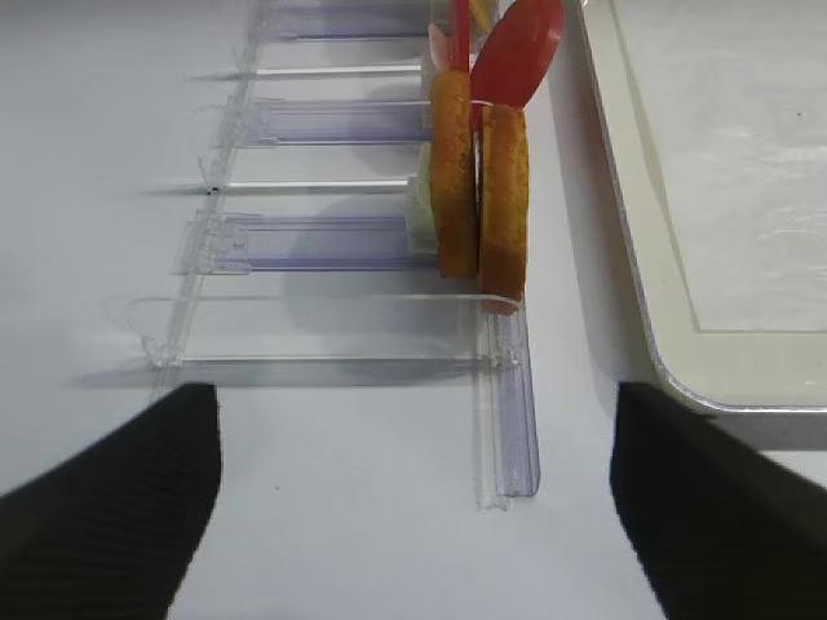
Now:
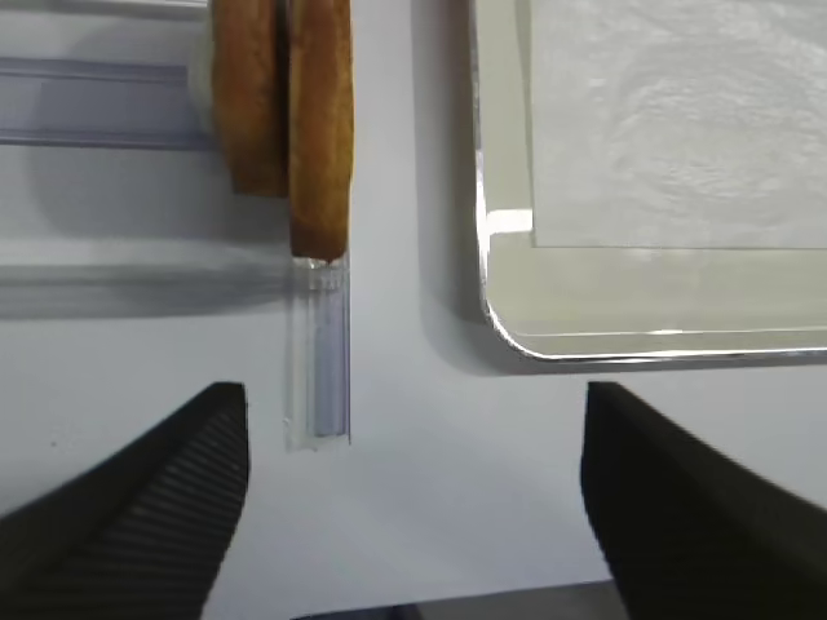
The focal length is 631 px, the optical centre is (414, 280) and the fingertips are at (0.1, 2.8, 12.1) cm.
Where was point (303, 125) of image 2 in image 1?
[493, 170]
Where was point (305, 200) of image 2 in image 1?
[494, 226]
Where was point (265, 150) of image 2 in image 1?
[464, 203]
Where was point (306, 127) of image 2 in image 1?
[495, 170]
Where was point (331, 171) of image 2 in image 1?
[514, 199]
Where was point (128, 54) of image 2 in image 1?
[359, 214]
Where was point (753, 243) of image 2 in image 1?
out of view
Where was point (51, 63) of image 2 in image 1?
[306, 221]
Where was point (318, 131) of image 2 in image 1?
[504, 169]
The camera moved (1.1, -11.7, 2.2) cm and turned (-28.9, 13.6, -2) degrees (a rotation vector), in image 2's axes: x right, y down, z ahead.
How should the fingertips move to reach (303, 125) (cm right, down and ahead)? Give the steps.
In image 1: (493, 170)
Lens distortion: small
Corrected for the turn = (493, 170) rotated by (28.9, -13.6, 2) degrees = (351, -227)
Disparity in y = -227 - 125 = -352 px
Pixels from centre = -227 - 280 = -507 px
Depth = (focal length * move down - pixels from centre * move ahead) / disparity = (631 * (-11.7) - (-507) * 2.2) / (-352) = (-7382.7 - (-1115.4)) / (-352) = -6267.3 / (-352) = 17.8 cm
Right of the camera = (x - centre x) * depth / focal length = (303 - 414) * 17.8 / 631 = -3.1 cm
Down from the camera = (y - centre y) * depth / focal length = (125 - 280) * 17.8 / 631 = -4.4 cm
From the fingertips = (right, down, depth) - fingertips = (-3.1, -4.4, 17.8) - (0.1, 2.8, 12.1) = (-3.2, -7.2, 5.7) cm
Between the fingers? no
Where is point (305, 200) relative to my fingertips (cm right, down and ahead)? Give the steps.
In image 1: (494, 226)
Lens distortion: small
Corrected for the turn = (494, 226) rotated by (28.9, -13.6, 2) degrees = (350, -142)
Disparity in y = -142 - 200 = -342 px
Pixels from centre = -142 - 280 = -422 px
Depth = (focal length * move down - pixels from centre * move ahead) / disparity = (631 * (-11.7) - (-422) * 2.2) / (-342) = (-7382.7 - (-928.4)) / (-342) = -6454.3 / (-342) = 18.9 cm
Right of the camera = (x - centre x) * depth / focal length = (305 - 414) * 18.9 / 631 = -3.3 cm
Down from the camera = (y - centre y) * depth / focal length = (200 - 280) * 18.9 / 631 = -2.4 cm
From the fingertips = (right, down, depth) - fingertips = (-3.3, -2.4, 18.9) - (0.1, 2.8, 12.1) = (-3.4, -5.2, 6.8) cm
Between the fingers? no
